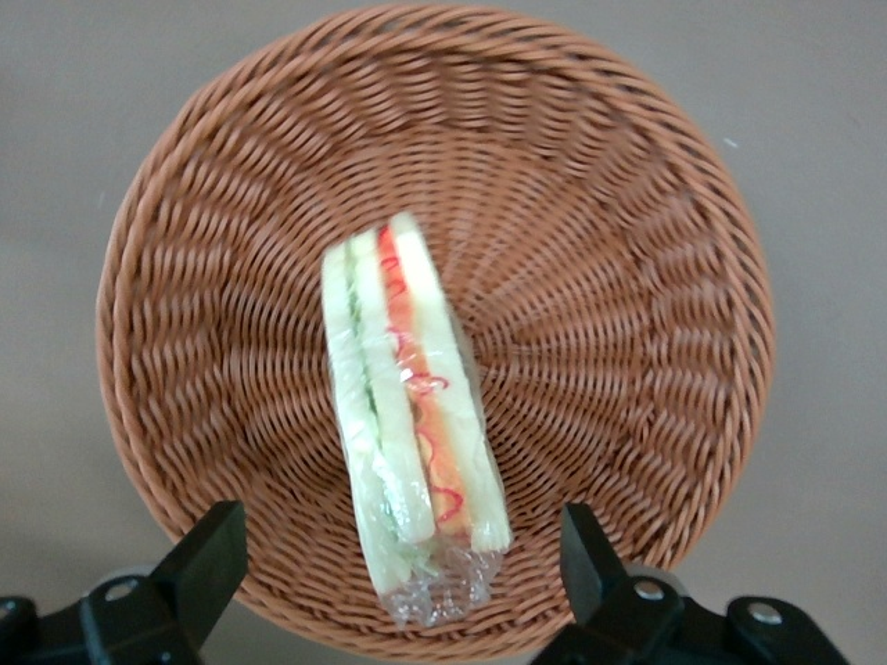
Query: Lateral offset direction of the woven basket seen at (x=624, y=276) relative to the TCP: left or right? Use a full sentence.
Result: Relative to the end effector, the woven basket seen at (x=624, y=276) falls on the right.
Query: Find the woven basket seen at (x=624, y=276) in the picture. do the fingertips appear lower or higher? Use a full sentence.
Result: The fingertips are lower in the picture.
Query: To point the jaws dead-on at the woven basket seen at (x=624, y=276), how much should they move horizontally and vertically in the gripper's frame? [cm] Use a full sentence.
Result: To center the woven basket seen at (x=624, y=276) on the tool axis, the gripper moves 9.9 cm to the right and 6.6 cm up.
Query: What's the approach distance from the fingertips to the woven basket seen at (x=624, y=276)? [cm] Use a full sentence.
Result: Moving straight along its axis, the tool tip reaches the level of the woven basket seen at (x=624, y=276) after 11.1 cm.
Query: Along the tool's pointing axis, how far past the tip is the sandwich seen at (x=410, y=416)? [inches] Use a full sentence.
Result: In the pointing direction, the distance still to close between the jaws and the sandwich seen at (x=410, y=416) is 1.3 in.
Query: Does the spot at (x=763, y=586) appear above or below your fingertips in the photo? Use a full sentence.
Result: In the photo, the spot at (x=763, y=586) is below the fingertips.
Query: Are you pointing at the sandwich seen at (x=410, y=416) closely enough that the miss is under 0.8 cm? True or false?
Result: False.
